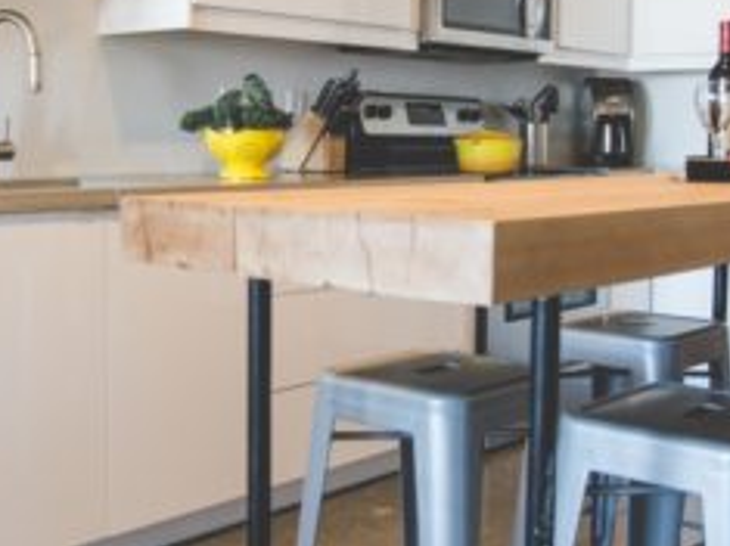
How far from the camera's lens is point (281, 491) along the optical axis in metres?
3.22

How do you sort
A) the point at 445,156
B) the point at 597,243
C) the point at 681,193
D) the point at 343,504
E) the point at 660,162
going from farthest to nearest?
the point at 660,162 → the point at 445,156 → the point at 343,504 → the point at 681,193 → the point at 597,243

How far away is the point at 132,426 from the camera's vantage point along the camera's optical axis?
2767 mm

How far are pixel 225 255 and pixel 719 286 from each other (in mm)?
1661

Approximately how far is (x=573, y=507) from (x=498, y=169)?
2583mm

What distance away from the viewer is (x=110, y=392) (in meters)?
2.71

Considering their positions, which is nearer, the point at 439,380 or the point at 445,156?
the point at 439,380

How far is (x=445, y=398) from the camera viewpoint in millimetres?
1757

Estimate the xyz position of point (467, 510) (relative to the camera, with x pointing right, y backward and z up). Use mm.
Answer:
(150, -1749, -347)

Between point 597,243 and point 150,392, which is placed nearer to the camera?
point 597,243

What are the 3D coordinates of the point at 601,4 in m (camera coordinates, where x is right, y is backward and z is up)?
(0.92, -4.59, 1.05)

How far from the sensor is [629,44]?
15.6 ft

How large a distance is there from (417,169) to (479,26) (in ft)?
1.75

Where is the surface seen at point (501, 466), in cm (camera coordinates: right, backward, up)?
(43, -375, -61)

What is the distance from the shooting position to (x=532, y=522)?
4.76ft

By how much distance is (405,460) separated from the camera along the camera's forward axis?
2051 mm

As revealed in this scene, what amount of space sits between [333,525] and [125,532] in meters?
0.61

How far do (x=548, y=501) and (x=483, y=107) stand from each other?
3.20 meters

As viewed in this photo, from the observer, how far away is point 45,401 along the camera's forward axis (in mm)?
2570

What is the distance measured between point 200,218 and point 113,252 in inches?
52.5

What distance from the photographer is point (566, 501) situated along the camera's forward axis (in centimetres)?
166

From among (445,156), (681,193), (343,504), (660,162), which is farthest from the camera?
(660,162)

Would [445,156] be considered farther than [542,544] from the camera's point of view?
Yes
